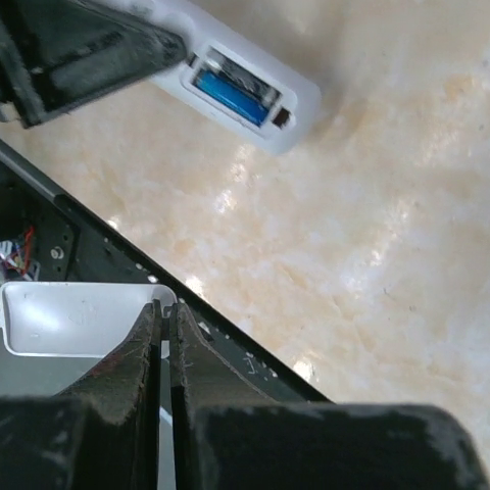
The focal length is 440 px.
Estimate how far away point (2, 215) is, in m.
0.451
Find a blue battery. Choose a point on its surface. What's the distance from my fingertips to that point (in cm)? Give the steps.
Where the fingertips would meet: at (168, 309), depth ≈ 14.9 cm
Blue battery: at (210, 84), depth ≈ 23.3 cm
Forward = object depth − fingertip depth = 23.3 − 14.9 = 8.4 cm
Right of the fingertips ≈ 2.0 cm
Down from the fingertips ≈ -10.7 cm
Total distance = √(forward² + right² + down²) = √(8.4² + 2.0² + (-10.7)²) = 13.7 cm
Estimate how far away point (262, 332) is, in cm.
33.4
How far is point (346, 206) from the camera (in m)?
0.271
